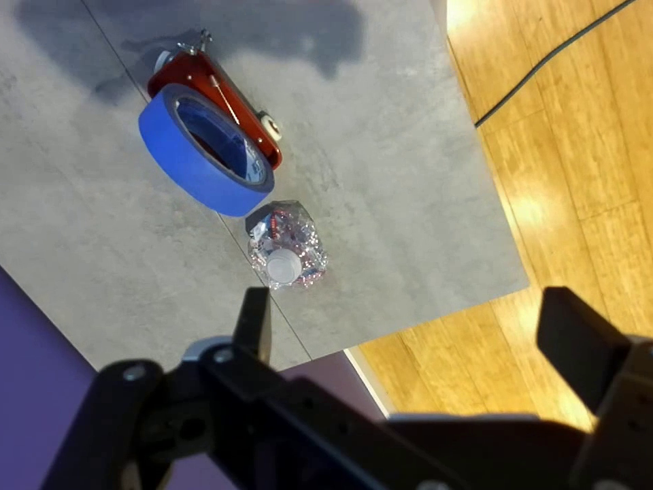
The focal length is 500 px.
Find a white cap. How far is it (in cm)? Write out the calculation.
Position in the image: (282, 263)
Edges: (266, 266), (301, 266)
Size in the image = 301 − 266 = 35 px
Real size ≈ 2.8 cm
Distance from the camera = focal length × real size ÷ size in the image = 500 × 2.8 ÷ 35 = 40.0 cm
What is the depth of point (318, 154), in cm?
40.5
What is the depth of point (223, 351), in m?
0.12
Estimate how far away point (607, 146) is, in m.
1.15
